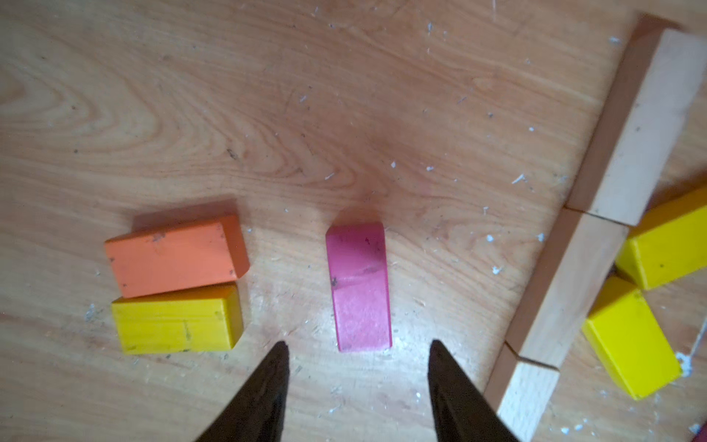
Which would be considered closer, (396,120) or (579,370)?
(396,120)

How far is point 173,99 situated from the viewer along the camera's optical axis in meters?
0.122

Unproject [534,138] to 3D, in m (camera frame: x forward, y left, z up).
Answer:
(0.123, -0.088, 0.035)

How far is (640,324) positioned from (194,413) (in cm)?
25.7

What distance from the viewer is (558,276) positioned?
0.408ft

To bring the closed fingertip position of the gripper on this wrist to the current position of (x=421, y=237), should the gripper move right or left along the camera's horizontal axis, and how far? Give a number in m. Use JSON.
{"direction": "right", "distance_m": 0.034}

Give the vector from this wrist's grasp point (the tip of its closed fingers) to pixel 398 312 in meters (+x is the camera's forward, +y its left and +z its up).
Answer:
(0.046, -0.023, -0.002)

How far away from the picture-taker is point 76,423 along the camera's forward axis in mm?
157

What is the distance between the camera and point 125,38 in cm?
11.7

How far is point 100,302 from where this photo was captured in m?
0.143

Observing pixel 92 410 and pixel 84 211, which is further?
pixel 92 410

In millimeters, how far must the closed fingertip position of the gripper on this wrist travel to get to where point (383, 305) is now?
33

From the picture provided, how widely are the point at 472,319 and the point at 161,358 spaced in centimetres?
18.5

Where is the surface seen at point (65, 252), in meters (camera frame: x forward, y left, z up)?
(0.137, 0.162, -0.020)

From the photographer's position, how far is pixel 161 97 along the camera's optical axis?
122 millimetres

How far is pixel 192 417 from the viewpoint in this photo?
155 millimetres

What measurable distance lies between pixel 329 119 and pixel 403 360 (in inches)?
5.27

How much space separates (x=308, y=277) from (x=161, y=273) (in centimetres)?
7.3

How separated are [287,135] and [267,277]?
0.073m

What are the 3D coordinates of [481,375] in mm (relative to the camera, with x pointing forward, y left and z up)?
(148, -74, -91)

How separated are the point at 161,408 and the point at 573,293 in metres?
0.245

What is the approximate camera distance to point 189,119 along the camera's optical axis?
0.405 feet

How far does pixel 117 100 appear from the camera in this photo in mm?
122

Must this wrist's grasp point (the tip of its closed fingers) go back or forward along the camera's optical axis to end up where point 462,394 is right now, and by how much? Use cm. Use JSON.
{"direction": "back", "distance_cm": 2.6}
